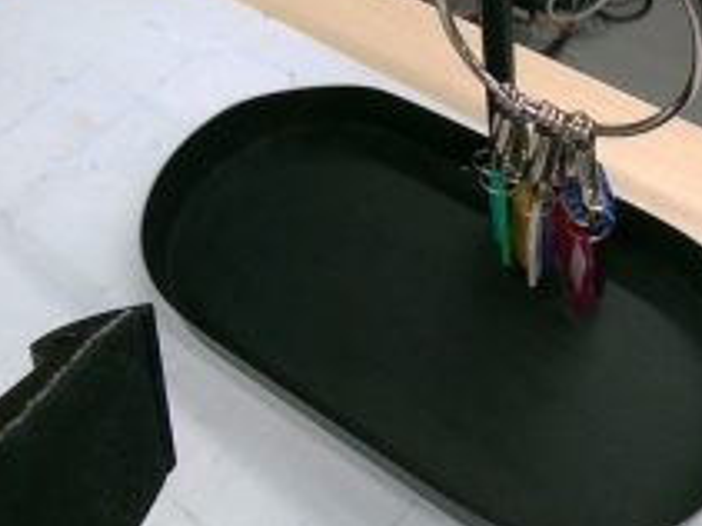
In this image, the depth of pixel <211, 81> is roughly four hundred fifty millimetres.
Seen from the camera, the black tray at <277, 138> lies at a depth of four hundred eight millimetres.
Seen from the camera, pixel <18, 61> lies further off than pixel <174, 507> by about one hundred eighty-seven millimetres.
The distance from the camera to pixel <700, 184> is three hundred sixty-eight millimetres.
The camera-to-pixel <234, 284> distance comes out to three hundred sixty-two millimetres.
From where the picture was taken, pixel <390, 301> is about three hundred forty-one millimetres away.
